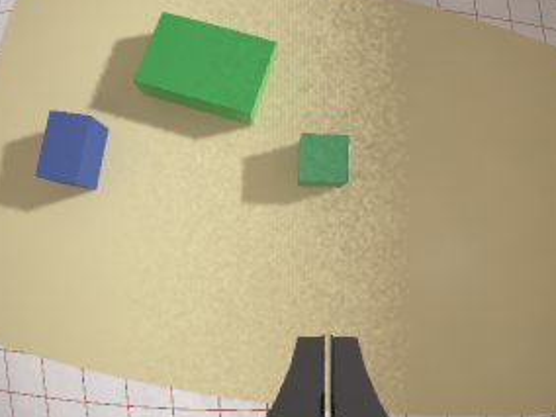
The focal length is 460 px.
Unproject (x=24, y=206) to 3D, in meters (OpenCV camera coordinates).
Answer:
(-0.196, -0.001, 0.319)

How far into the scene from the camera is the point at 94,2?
331 millimetres

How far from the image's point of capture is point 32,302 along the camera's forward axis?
0.314m

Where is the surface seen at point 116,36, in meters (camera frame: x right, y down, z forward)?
(-0.129, -0.133, 0.330)

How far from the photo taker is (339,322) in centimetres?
32.0

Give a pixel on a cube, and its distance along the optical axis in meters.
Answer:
(324, 159), 0.296 meters

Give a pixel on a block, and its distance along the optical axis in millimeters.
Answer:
(206, 67), 298 millimeters

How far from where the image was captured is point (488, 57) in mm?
337

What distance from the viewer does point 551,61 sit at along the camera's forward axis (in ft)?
1.114

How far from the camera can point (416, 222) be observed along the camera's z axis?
326mm

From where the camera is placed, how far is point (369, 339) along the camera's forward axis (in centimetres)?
32.0

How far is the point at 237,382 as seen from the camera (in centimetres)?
31.5
